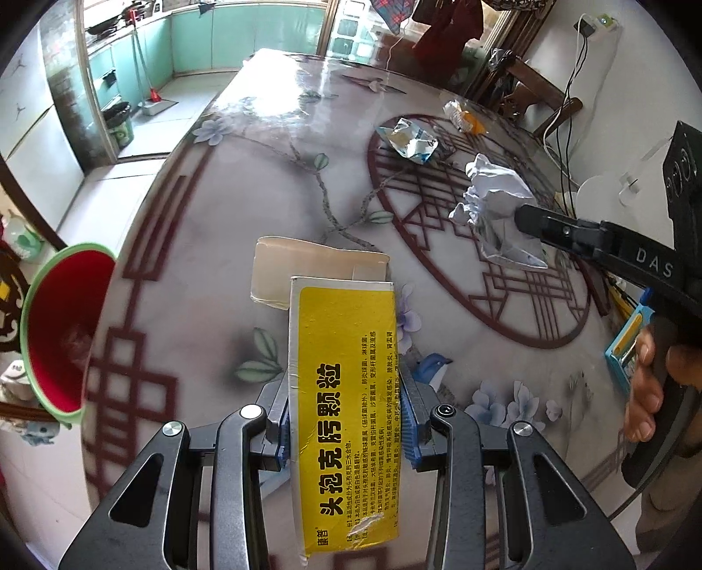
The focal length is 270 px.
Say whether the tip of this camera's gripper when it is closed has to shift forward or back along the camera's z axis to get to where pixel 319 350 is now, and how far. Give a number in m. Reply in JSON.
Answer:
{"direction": "back", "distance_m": 0.043}

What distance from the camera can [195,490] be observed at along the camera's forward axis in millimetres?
55

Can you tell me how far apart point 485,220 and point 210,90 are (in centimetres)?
239.3

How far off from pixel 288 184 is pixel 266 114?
15.3 cm

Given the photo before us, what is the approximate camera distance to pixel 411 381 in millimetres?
97

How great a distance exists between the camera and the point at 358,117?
0.340 metres

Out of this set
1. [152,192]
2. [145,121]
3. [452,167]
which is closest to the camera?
[152,192]

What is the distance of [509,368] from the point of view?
0.721 feet

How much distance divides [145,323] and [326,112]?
0.347 m

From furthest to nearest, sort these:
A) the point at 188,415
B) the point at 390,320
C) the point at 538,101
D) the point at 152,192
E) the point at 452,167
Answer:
the point at 538,101
the point at 452,167
the point at 152,192
the point at 188,415
the point at 390,320

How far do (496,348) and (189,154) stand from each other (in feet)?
1.270

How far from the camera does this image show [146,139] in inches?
46.82

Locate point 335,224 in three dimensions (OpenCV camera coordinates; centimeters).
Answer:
(-0.9, -5.9, 24.2)

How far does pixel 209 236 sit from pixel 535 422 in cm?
36.1

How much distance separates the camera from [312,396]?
0.083 metres

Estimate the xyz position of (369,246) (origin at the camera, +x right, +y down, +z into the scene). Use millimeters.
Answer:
(21, -37, 239)

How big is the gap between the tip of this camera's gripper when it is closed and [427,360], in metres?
0.102

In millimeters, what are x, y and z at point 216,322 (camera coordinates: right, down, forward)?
(-95, 25, 181)

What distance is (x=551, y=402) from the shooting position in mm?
215

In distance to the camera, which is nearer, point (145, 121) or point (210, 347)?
point (210, 347)

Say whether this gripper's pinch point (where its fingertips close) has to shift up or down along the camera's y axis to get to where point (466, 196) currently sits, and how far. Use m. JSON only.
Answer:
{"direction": "up", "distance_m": 0.098}

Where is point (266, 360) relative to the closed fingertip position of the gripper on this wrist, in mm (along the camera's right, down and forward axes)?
(-56, 15, 48)

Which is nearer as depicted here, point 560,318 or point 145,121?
point 560,318

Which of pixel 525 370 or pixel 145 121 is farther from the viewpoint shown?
pixel 145 121

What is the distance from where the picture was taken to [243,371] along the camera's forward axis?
172 mm

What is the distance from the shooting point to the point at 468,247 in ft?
0.886

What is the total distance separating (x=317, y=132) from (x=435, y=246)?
0.673 feet
